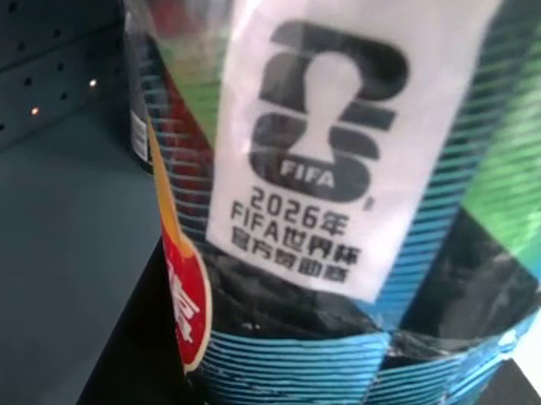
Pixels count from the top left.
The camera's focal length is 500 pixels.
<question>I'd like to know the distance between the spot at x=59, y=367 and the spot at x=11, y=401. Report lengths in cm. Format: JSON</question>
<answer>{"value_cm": 2.5}</answer>
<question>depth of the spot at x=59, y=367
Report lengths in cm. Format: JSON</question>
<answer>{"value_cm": 23.9}</answer>
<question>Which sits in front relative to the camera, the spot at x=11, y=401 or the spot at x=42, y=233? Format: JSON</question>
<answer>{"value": "spot at x=11, y=401"}</answer>
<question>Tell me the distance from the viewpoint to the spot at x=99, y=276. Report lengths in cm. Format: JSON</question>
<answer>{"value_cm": 27.9}</answer>
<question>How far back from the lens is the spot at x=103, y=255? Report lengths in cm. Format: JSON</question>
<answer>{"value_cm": 28.9}</answer>
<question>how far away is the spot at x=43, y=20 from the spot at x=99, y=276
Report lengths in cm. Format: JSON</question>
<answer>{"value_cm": 15.7}</answer>
